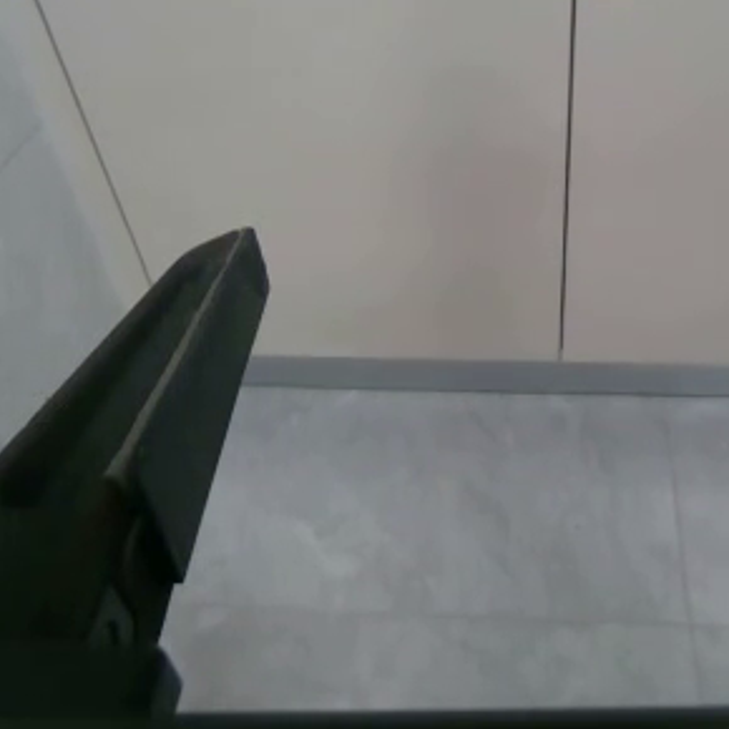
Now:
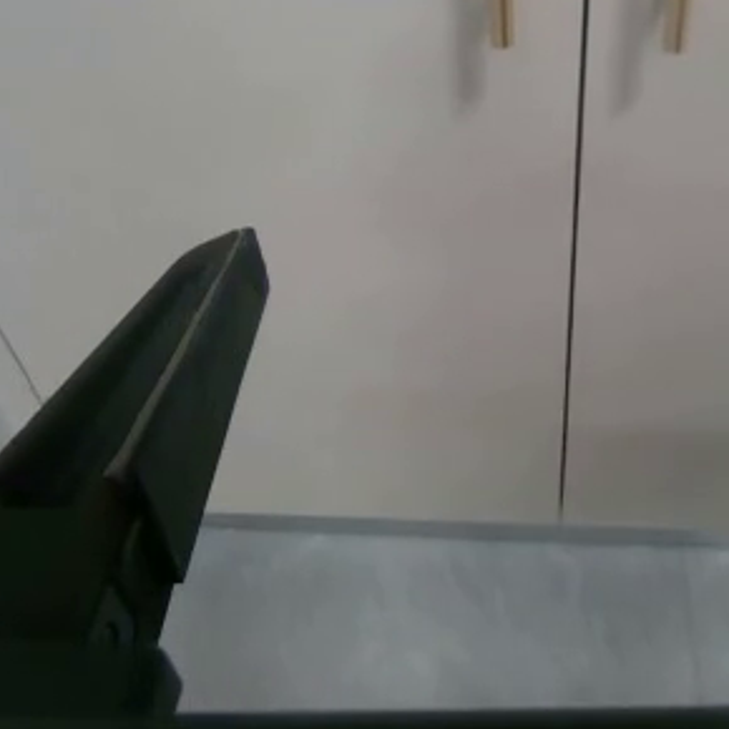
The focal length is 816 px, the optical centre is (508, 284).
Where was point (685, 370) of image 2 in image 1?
[656, 203]
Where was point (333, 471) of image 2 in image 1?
[372, 308]
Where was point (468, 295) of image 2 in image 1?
[486, 133]
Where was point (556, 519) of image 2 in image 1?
[557, 356]
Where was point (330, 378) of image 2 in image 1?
[375, 214]
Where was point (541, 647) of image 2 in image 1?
[544, 474]
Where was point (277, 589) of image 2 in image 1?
[319, 435]
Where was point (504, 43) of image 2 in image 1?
out of view
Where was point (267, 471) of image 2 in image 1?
[318, 309]
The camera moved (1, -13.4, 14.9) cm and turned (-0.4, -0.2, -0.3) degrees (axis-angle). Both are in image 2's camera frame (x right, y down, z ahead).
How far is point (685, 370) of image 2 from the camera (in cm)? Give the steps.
Match in image 1: (656, 203)
Lens distortion: small
Corrected for the turn = (656, 203) rotated by (0.4, 0.2, 0.3) degrees = (659, 198)
Parallax in y = 198 - 370 = -172 px
Pixels from centre = 198 - 284 = -86 px
Depth = (focal length × move down - pixels from centre × move ahead) / parallax = (816 × (-13.4) - (-86) × 14.9) / (-172) = (-10934.4 - (-1281.4)) / (-172) = -9653 / (-172) = 56.1 cm
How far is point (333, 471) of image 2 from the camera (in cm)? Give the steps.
Match in image 1: (372, 308)
Lens distortion: small
Corrected for the turn = (372, 308) rotated by (0.4, 0.2, 0.3) degrees = (375, 302)
Parallax in y = 302 - 471 = -169 px
Pixels from centre = 302 - 284 = 18 px
Depth = (focal length × move down - pixels from centre × move ahead) / parallax = (816 × (-13.4) - 18 × 14.9) / (-169) = (-10934.4 - 268.2) / (-169) = -11202.6 / (-169) = 66.3 cm
